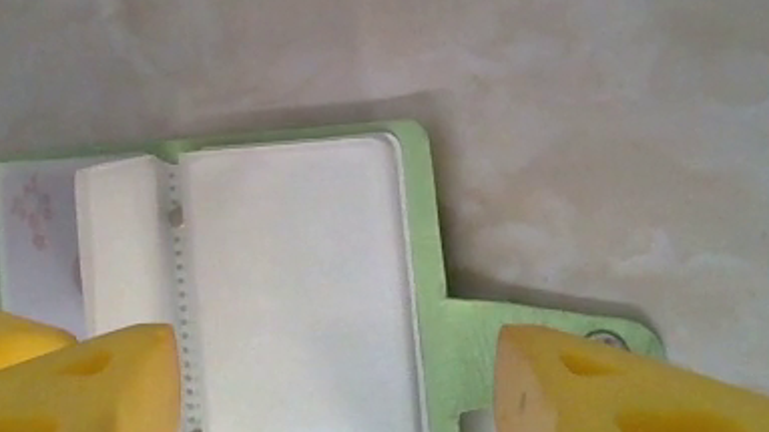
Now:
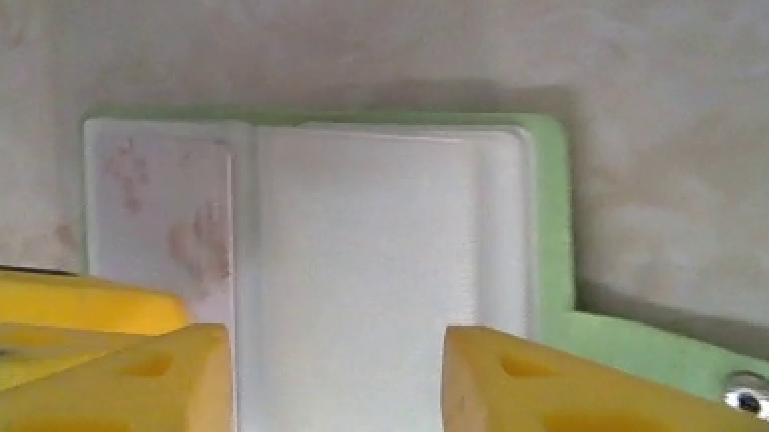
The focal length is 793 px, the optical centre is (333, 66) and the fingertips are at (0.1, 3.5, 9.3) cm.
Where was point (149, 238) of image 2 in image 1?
[55, 272]
